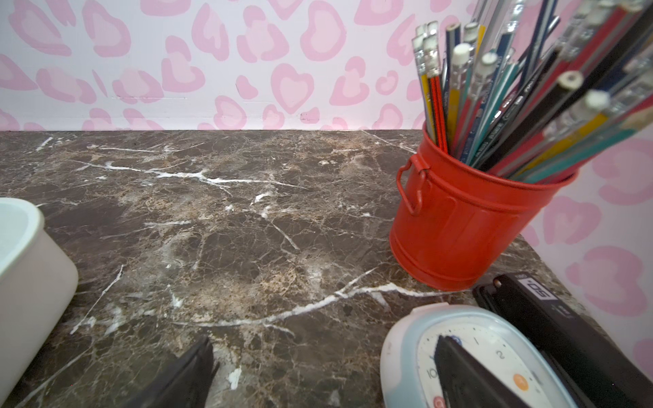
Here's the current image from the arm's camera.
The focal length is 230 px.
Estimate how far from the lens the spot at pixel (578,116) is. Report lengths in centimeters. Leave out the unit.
8.2
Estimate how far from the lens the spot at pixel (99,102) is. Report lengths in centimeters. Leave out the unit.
38.2
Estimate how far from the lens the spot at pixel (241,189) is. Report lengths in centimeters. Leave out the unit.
28.7
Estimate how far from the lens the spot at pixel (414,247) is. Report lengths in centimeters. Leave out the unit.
19.6
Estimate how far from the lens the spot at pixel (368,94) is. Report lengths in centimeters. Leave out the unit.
41.2
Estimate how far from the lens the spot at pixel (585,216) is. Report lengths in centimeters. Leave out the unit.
25.1
